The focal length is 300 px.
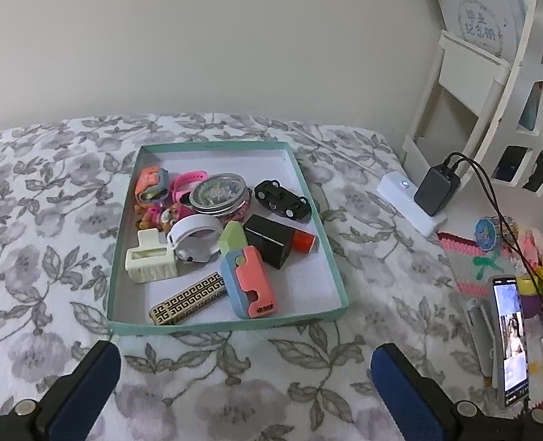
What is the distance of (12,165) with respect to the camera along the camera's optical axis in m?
0.417

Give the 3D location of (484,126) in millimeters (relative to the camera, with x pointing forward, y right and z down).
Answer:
(394, 354, -164)

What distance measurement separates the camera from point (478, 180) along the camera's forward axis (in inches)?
14.94

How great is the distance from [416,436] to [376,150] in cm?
57.2

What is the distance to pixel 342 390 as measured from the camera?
0.812 feet

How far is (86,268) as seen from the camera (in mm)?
298

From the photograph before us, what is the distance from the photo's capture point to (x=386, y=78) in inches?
22.13

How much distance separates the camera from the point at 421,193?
0.408 m

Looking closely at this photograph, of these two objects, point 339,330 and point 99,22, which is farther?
point 99,22

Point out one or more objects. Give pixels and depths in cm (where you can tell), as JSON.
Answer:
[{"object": "teal-rimmed shallow box", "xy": [119, 262], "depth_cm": 29.8}, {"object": "black toy car", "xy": [282, 198], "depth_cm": 38.4}, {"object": "lit phone", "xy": [510, 336]}, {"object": "white band", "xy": [193, 235]}, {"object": "gold-patterned bar", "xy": [189, 299], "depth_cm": 27.4}, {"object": "round tin", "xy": [220, 195], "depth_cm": 35.4}]

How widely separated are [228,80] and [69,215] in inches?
15.38

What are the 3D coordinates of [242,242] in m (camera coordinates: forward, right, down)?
(0.307, -0.029, 0.022)

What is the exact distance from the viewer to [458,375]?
0.265m

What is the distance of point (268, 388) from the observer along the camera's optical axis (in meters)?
0.241

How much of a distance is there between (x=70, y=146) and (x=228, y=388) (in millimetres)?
504

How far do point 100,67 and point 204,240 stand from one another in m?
0.480

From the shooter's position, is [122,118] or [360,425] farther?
[122,118]

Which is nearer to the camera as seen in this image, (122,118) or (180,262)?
(180,262)
